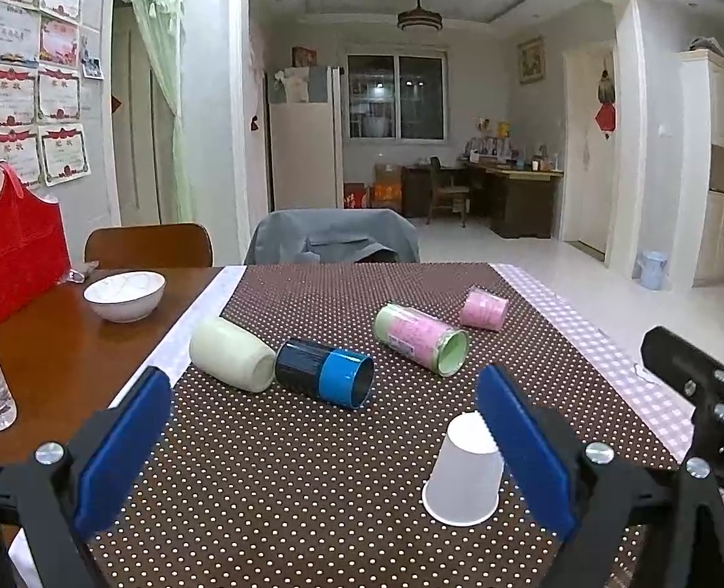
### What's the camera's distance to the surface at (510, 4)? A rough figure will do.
Its depth is about 337 cm.

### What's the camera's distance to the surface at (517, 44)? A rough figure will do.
Its depth is about 418 cm.

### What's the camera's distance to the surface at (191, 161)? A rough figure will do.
Its depth is about 226 cm.

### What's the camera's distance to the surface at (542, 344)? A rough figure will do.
Its depth is about 60 cm.

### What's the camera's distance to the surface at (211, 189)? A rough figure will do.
Its depth is about 236 cm.

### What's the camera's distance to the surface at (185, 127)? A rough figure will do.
Its depth is about 218 cm.

